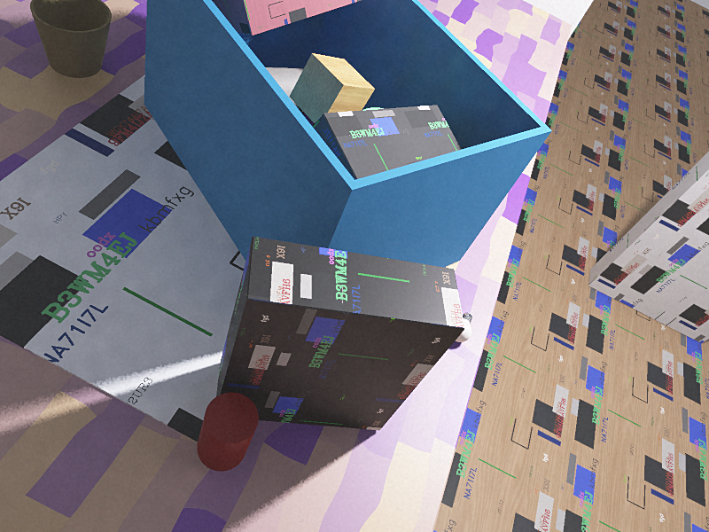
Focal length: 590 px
extra depth of the cube at <330, 87> over the cylinder at <227, 431> (millimetres) = 134
the cup at <69, 44> / the cylinder at <227, 431> distance (millimetres) = 529
the box at <335, 333> z-depth (millimetres) = 438
